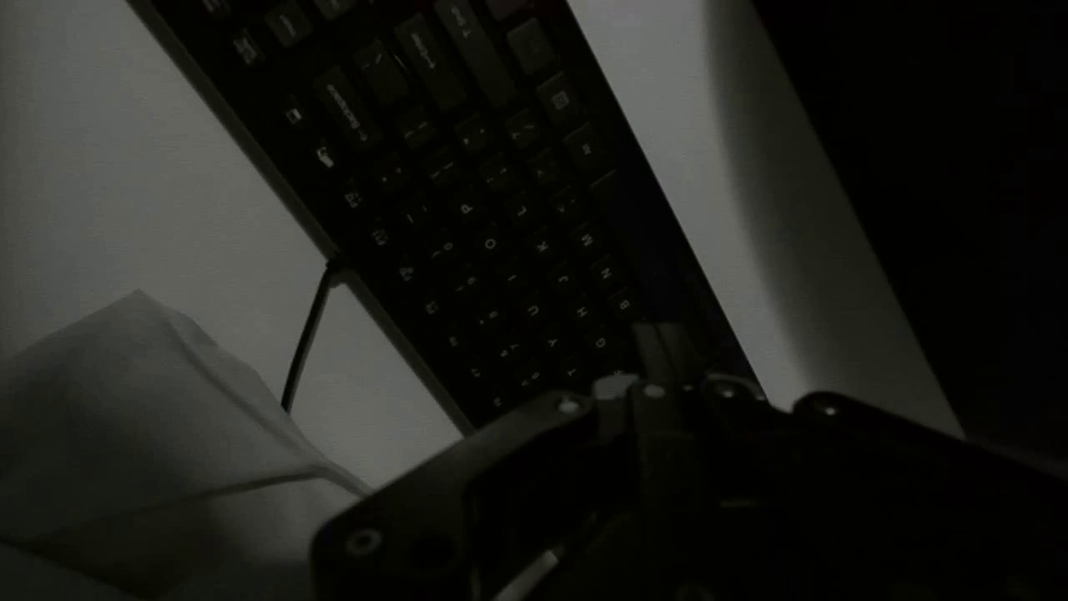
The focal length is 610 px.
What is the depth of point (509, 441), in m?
0.108
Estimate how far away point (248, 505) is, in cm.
28.9
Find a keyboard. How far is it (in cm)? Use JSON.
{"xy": [424, 119], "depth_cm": 25.0}
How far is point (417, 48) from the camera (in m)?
0.243
